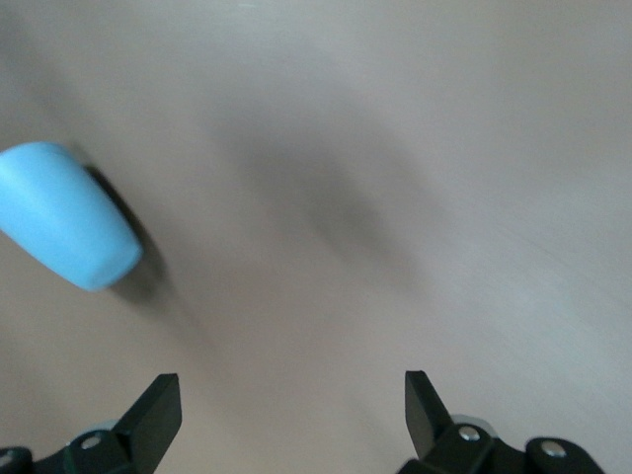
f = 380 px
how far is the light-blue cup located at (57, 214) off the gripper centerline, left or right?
180 millimeters to the left.
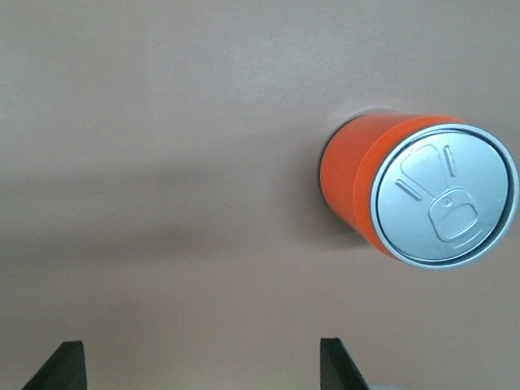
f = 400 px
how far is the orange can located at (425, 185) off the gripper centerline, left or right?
227 millimeters to the right.
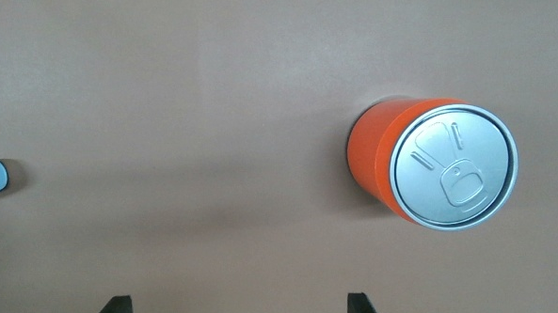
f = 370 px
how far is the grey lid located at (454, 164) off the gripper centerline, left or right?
254 millimeters to the right.
